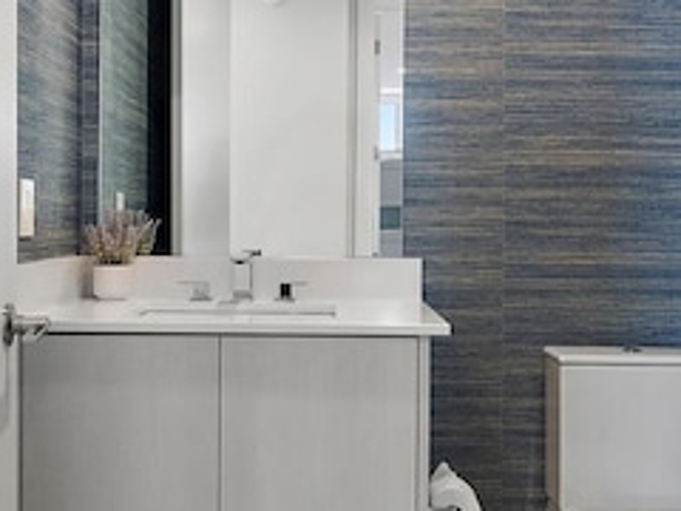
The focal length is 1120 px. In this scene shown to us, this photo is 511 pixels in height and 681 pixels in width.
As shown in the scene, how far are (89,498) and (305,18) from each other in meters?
1.25

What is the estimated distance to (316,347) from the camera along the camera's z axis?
79.7 inches

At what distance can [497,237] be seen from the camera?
2.72 meters

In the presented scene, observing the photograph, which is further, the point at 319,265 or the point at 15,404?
the point at 319,265

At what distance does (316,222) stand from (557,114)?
0.64 metres

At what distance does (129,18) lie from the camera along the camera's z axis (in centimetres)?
263

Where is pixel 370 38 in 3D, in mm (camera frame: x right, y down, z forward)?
(71, -526, 2690)

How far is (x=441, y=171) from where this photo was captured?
8.92 feet

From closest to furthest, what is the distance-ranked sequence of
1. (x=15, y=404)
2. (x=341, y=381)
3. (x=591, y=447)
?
(x=15, y=404)
(x=341, y=381)
(x=591, y=447)

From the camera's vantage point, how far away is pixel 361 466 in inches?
80.0

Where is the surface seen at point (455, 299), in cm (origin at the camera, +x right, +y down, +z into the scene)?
(28, 11, 273)

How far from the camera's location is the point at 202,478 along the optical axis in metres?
2.04

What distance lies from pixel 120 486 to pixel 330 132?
41.1 inches

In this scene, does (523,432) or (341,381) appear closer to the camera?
(341,381)

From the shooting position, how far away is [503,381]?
2.73 metres

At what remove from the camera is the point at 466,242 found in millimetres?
2725

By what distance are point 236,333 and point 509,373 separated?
0.93 meters

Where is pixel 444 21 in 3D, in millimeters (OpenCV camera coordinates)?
(250, -568, 2698)

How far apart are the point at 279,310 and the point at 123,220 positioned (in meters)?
0.46

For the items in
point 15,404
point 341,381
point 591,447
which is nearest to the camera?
point 15,404

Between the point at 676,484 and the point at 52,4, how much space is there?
1.75m

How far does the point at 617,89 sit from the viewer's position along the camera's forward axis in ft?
8.88

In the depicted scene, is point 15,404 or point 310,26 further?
point 310,26
